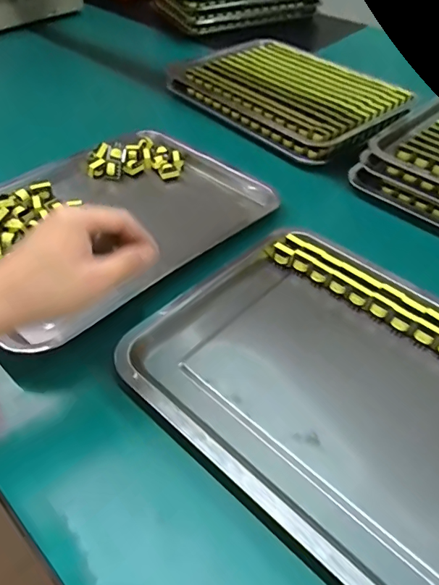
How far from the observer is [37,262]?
29.4 centimetres

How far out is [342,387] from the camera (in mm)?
433

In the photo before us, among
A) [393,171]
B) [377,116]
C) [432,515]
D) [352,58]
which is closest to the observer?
[432,515]

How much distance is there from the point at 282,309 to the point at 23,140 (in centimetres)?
142.2

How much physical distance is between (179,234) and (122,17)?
969mm

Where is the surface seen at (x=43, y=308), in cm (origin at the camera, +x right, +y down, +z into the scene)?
(-12.3, 1.1, 30.4)

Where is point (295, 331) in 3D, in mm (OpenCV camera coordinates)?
(80, 41, 459)

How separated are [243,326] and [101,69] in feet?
3.91

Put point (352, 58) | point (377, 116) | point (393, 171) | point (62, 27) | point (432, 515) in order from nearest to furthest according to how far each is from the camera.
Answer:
point (432, 515), point (393, 171), point (377, 116), point (352, 58), point (62, 27)

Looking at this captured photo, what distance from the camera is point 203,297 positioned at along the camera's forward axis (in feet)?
1.48

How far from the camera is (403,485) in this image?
37.3 centimetres

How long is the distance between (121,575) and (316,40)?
1.30 metres

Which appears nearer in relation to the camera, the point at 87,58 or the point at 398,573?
the point at 398,573

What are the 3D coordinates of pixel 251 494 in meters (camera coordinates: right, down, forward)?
(0.023, 0.145, 0.311)

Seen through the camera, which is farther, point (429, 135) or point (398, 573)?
point (429, 135)

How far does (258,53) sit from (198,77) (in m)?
0.17

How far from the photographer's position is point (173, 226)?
63.4cm

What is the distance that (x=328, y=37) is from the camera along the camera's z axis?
3.903ft

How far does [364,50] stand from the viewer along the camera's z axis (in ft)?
3.47

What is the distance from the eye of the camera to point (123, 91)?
4.617 ft

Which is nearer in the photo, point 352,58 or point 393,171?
point 393,171

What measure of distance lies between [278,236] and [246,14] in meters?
0.85

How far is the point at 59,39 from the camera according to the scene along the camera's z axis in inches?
46.89
